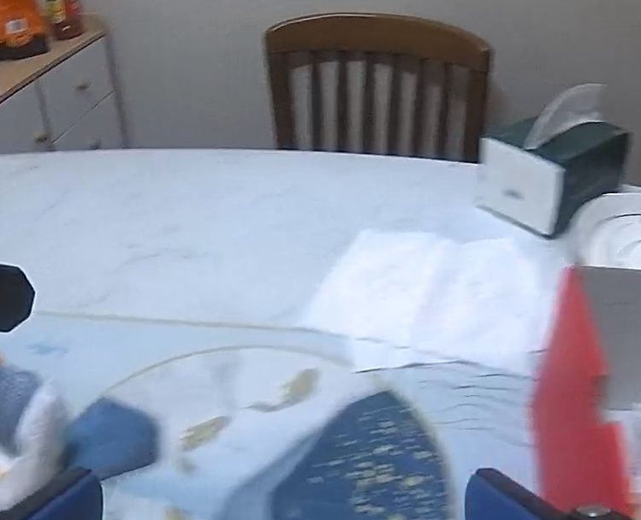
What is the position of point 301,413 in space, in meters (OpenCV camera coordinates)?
(-0.012, 0.097, 0.396)

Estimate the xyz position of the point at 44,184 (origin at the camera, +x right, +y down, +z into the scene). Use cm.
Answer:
(-32.0, -9.4, 69.2)

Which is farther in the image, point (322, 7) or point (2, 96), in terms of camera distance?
point (322, 7)

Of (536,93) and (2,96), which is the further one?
(536,93)

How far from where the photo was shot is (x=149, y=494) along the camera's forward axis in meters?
0.341

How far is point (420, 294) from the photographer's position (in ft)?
1.605

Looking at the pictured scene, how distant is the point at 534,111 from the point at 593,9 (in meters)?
0.260

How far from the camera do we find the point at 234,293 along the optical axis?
1.649 ft

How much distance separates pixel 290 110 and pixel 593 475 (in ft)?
3.839

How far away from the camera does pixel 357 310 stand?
1.570ft

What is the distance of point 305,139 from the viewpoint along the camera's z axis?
139.2 cm

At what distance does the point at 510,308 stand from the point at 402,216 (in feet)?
0.518

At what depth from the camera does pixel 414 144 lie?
4.289ft

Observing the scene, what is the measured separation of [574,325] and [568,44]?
107.3 cm

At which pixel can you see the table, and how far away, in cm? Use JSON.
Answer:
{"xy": [216, 206], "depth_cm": 62.3}

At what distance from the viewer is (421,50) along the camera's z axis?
1.178m

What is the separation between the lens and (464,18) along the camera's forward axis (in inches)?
47.20

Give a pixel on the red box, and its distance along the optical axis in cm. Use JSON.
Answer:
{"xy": [575, 377], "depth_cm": 29.8}

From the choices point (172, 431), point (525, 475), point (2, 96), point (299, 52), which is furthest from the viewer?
point (299, 52)
